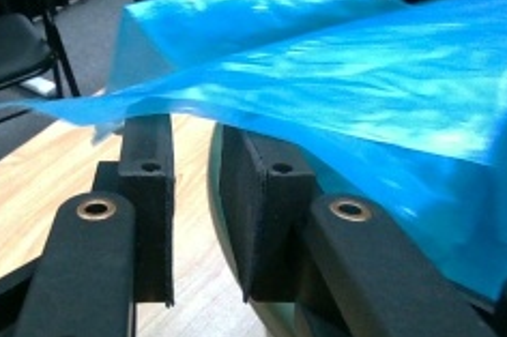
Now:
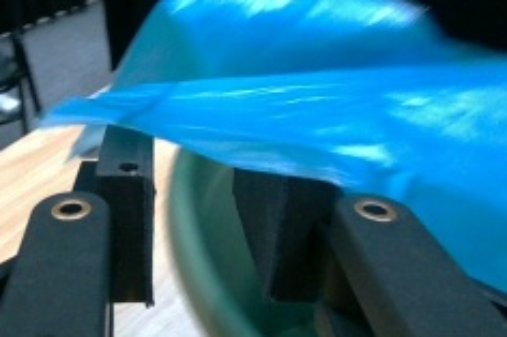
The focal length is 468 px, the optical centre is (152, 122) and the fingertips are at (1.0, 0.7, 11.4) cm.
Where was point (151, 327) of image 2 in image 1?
[198, 301]
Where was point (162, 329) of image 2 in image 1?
[209, 302]
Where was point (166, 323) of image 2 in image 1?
[213, 296]
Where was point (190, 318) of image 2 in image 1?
[236, 291]
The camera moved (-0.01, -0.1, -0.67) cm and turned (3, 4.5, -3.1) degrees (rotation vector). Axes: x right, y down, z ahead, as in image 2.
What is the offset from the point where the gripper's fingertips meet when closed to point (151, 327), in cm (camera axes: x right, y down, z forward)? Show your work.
Match in image 1: (198, 301)
Lens distortion: small
Corrected for the turn = (198, 301) rotated by (-3, -4.5, 3.1) degrees = (151, 330)
Shift in y = 330 - 327 = 3 px, too small to triangulate
Depth by eye ~ 34.0 cm
Right of the camera = (x - centre x) * depth / focal length = (151 - 152) * 34.0 / 468 = -0.1 cm
Down from the camera = (y - centre y) * depth / focal length = (327 - 122) * 34.0 / 468 = 14.9 cm
Offset = (right, down, depth) - fingertips = (-0.1, 14.9, 34.0) - (1.0, 0.7, 11.4) = (-1.1, 14.2, 22.6) cm
Would closing now pinch that exact spot? no
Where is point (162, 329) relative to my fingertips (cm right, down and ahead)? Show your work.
Match in image 1: (209, 302)
Lens distortion: small
Corrected for the turn = (209, 302) rotated by (-3, -4.5, 3.1) degrees = (162, 331)
Shift in y = 331 - 329 = 2 px, too small to triangulate
Depth by eye ~ 33.8 cm
Right of the camera = (x - centre x) * depth / focal length = (162 - 152) * 33.8 / 468 = 0.7 cm
Down from the camera = (y - centre y) * depth / focal length = (329 - 122) * 33.8 / 468 = 14.9 cm
Offset = (right, down, depth) - fingertips = (0.7, 14.9, 33.8) - (1.0, 0.7, 11.4) = (-0.3, 14.2, 22.4) cm
Would closing now pinch that exact spot? no
